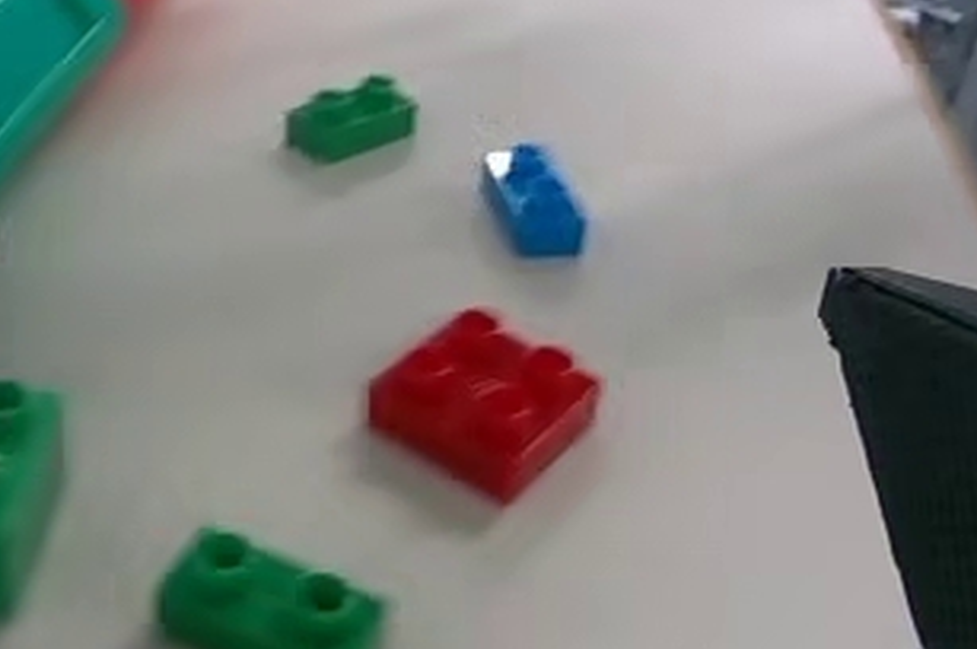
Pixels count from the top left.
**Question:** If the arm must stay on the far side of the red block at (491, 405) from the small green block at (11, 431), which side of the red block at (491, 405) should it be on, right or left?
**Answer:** right

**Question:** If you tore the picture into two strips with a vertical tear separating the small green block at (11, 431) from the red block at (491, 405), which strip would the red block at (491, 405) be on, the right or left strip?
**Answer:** right

